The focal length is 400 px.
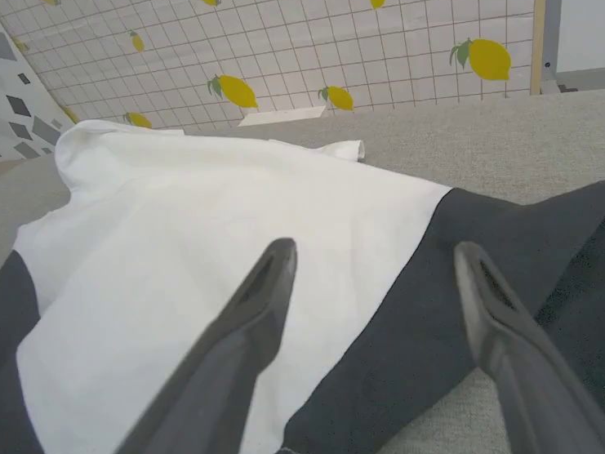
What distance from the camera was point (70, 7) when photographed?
974mm

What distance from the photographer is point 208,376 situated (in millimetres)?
70

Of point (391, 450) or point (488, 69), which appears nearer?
point (391, 450)

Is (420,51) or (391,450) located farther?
(420,51)

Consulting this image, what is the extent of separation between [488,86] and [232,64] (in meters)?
0.571

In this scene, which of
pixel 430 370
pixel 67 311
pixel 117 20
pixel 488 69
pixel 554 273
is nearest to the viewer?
pixel 554 273

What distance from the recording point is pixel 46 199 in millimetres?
442

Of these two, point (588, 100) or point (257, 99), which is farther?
point (257, 99)

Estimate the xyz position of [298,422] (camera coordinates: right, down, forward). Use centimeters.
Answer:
(-0.1, 8.1, 17.1)

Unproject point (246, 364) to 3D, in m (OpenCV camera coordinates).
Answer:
(-0.010, 0.025, 0.076)

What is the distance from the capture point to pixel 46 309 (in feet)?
0.886

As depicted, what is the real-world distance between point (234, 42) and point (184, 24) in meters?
0.118

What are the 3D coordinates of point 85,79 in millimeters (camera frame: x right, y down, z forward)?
(-560, -385, 1114)

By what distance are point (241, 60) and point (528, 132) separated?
77.7 centimetres

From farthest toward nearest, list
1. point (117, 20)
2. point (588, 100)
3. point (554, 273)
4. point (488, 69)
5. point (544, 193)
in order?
point (117, 20) → point (488, 69) → point (588, 100) → point (544, 193) → point (554, 273)

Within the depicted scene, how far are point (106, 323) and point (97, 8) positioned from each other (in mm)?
963

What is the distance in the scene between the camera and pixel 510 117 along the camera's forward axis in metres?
0.302

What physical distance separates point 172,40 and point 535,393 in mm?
1047

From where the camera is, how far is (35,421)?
215 mm

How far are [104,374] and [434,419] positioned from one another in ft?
0.543

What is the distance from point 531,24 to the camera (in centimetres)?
66.6

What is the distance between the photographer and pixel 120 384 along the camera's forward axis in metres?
0.215

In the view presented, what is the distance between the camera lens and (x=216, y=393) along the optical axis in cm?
6.8
